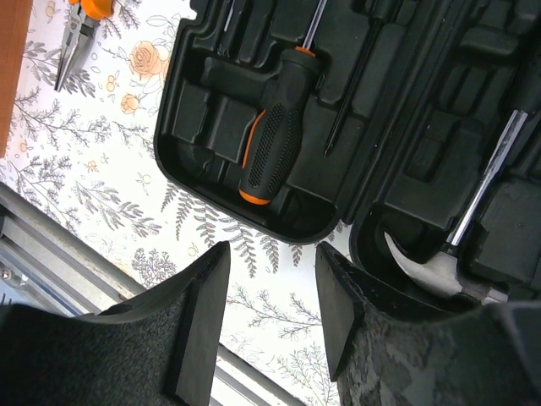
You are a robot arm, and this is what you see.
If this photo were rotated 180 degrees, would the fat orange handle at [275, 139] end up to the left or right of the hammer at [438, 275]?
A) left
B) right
B
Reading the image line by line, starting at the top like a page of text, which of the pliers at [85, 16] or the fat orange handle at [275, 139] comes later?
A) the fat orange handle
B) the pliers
A
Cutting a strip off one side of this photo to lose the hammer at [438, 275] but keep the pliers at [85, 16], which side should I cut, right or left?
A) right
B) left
A
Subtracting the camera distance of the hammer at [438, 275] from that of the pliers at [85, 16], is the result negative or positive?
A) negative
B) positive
B
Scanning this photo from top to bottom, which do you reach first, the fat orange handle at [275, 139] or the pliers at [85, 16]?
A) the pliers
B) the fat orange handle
A
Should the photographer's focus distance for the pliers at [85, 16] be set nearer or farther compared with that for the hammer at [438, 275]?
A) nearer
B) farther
B
